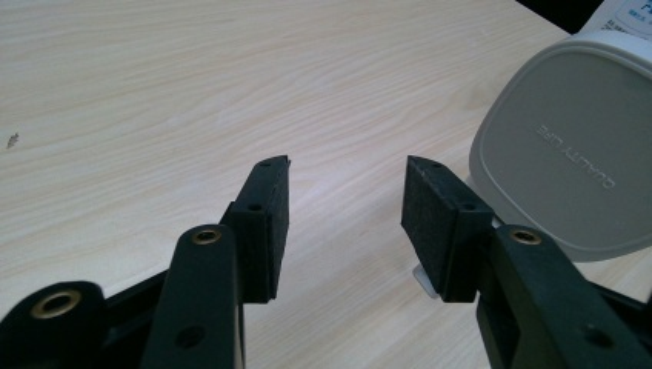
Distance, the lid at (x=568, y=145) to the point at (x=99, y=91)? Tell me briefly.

It's about 35.2 cm.

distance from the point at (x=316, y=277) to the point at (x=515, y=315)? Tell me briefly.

Estimated: 17.8 cm.

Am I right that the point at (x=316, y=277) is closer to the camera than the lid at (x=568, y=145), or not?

no

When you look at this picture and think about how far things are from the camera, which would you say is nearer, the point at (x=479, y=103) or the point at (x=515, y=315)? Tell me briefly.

the point at (x=515, y=315)

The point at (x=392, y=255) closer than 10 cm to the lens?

no

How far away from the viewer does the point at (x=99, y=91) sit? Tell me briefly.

Depth: 30.0 cm.

